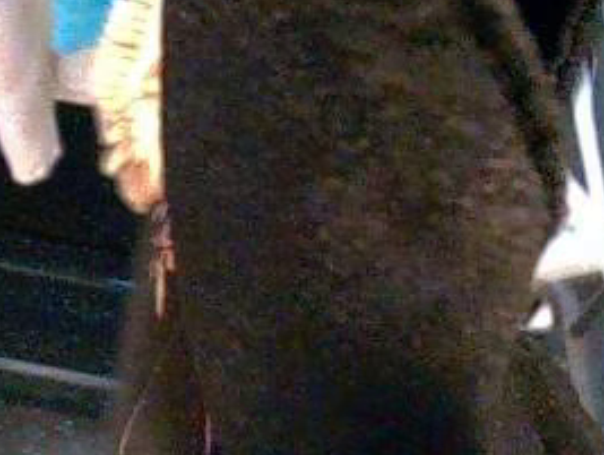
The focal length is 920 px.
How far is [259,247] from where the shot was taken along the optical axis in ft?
0.190

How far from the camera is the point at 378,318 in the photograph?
0.183ft

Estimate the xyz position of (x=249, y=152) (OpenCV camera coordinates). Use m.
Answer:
(-0.003, -0.005, 0.057)

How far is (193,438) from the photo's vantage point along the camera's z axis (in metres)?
0.071

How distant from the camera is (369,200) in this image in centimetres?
5.4

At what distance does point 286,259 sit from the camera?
2.24 inches

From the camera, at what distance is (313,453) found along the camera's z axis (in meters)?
0.060

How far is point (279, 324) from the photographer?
0.058 m

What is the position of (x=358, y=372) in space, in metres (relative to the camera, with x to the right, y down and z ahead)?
(0.003, 0.009, 0.057)

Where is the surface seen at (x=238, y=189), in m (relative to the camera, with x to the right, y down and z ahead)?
(-0.004, -0.003, 0.058)

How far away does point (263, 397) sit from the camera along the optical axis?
0.060 metres

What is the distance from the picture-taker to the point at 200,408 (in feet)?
0.240
